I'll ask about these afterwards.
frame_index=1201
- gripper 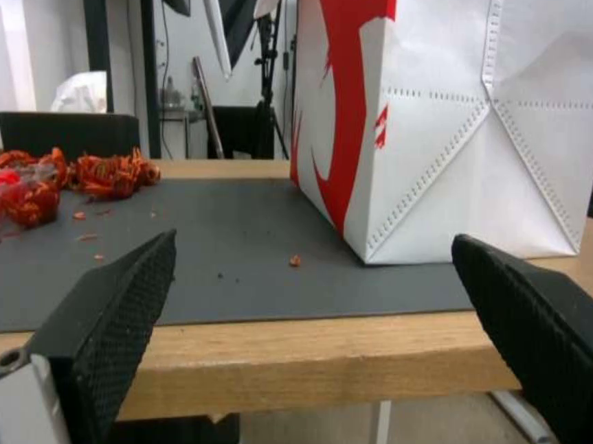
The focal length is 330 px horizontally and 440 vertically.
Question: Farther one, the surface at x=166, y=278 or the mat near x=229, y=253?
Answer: the mat near x=229, y=253

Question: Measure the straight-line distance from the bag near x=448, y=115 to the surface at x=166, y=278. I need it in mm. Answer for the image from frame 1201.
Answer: 211mm

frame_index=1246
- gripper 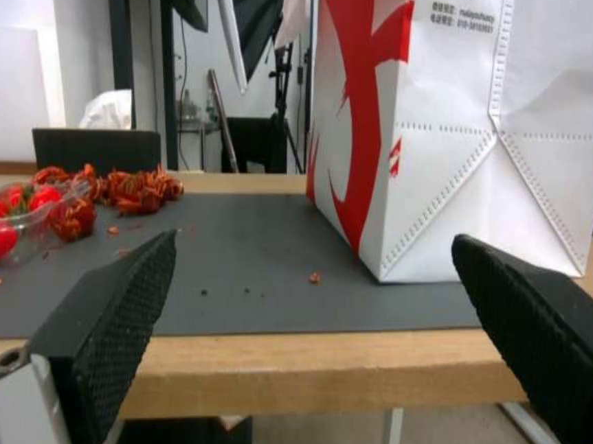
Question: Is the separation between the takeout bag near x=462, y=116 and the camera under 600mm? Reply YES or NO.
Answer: YES

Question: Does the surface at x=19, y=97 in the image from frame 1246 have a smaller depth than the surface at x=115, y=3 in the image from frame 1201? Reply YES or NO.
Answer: YES

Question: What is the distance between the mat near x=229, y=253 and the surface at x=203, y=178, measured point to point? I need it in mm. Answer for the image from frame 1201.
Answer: 326mm

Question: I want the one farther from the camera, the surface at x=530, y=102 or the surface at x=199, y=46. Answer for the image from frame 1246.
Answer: the surface at x=199, y=46

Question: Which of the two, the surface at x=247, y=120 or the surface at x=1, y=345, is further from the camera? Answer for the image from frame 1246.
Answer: the surface at x=247, y=120

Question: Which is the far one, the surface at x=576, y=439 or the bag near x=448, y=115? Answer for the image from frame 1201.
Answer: the bag near x=448, y=115

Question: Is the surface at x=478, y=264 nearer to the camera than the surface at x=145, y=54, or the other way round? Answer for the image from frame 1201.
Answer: the surface at x=478, y=264

